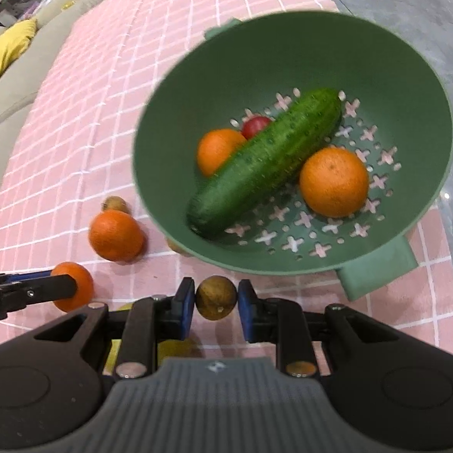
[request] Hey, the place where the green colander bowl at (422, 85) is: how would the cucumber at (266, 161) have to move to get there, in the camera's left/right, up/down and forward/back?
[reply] 93mm right, 45mm up and 47mm back
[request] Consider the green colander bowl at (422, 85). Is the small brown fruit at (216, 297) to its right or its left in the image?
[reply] Left
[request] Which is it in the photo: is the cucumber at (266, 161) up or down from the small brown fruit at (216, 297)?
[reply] Up
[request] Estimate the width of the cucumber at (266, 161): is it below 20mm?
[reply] No
